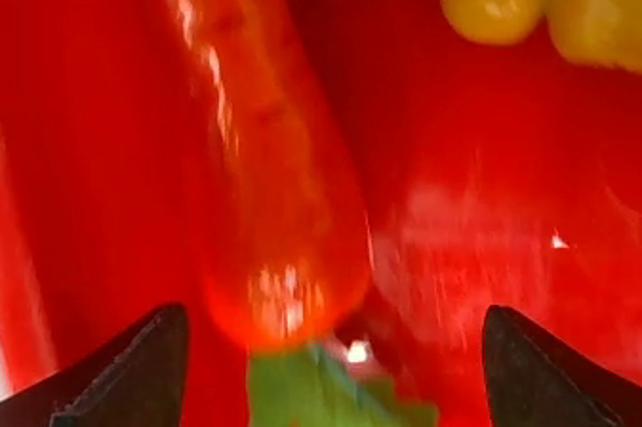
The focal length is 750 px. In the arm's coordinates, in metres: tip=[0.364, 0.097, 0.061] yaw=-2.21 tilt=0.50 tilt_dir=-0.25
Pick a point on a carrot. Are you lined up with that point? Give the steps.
Carrot: pixel (284, 254)
Where the gripper would land: (343, 295)
Error right in the picture: about -0.011 m
Error up in the picture: about 0.012 m
Picture right, in the arm's axes = (cos(yaw), sin(yaw)) = (cos(-2.21), sin(-2.21)) = (-0.597, -0.803)
Picture up, in the arm's axes = (-sin(yaw), cos(yaw)) = (0.803, -0.597)
Move = error right * picture right + error up * picture up = -0.011 * (-0.597, -0.803) + 0.012 * (0.803, -0.597) = (0.016, 0.002) m
Target = tip + move = (0.364, 0.097) + (0.016, 0.002) = (0.380, 0.099) m
Length of the move = sqrt(0.016^2 + 0.002^2) = 0.016 m
Lined up (within 0.02 m)? 0.016 < 0.02, so yes
